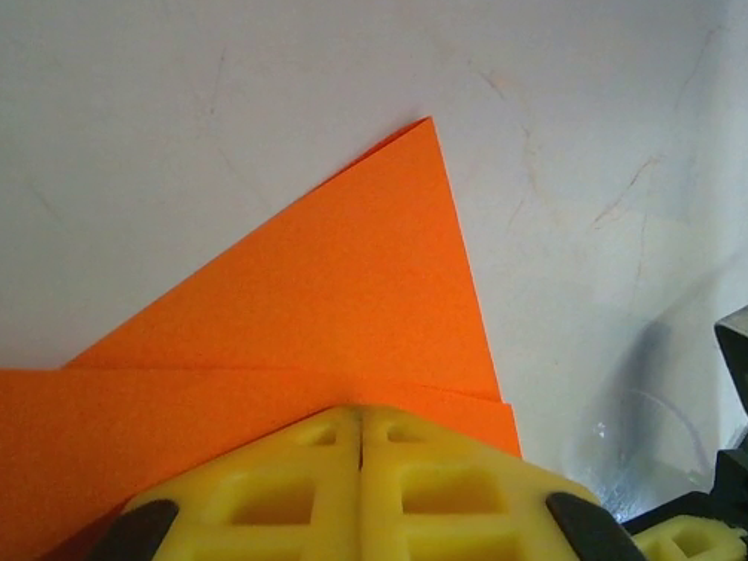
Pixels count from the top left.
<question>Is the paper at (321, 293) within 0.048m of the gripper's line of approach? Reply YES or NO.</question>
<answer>YES</answer>
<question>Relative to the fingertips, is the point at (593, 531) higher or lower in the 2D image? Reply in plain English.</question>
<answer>The point at (593, 531) is lower in the 2D image.</answer>
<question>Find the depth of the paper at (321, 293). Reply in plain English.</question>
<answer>The paper at (321, 293) sits 0.08m from the camera.</answer>
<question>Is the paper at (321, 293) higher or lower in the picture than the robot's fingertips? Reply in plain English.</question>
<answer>The paper at (321, 293) is higher in the picture.</answer>
